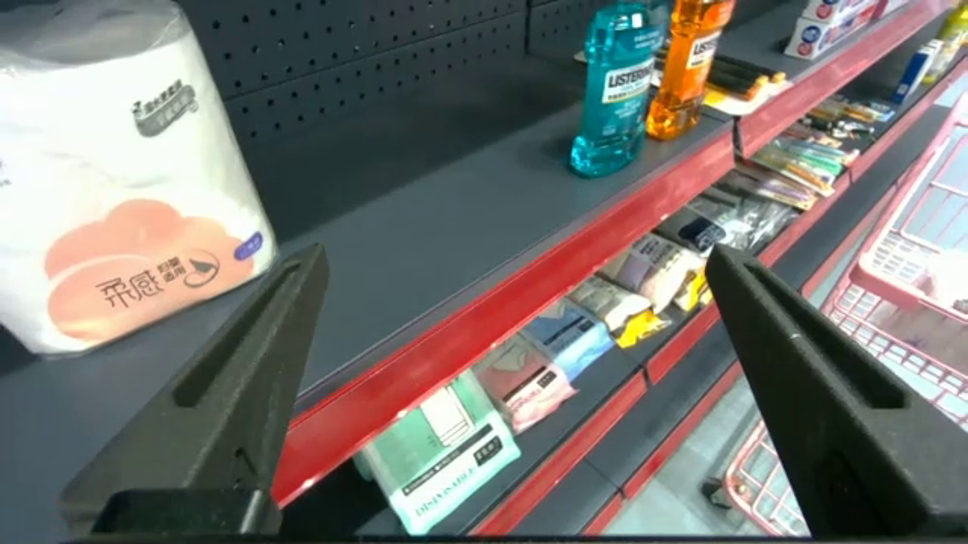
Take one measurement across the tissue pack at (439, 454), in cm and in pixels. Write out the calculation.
Real size ≈ 17.9 cm
Endpoints: (386, 495), (497, 412)
Size in pixels = √((497 − 386)² + (495 − 412)²) = 139 px
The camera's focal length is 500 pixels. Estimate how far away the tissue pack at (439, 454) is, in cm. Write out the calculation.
Distance from the camera = focal length × real size ÷ size in pixels = 500 × 17.9 ÷ 139 = 64.4 cm
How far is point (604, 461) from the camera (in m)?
1.107
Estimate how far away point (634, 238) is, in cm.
44.9
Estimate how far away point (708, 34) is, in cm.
43.2
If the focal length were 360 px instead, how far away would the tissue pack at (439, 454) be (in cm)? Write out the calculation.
Distance from the camera = focal length × real size ÷ size in pixels = 360 × 17.9 ÷ 139 = 46.4 cm
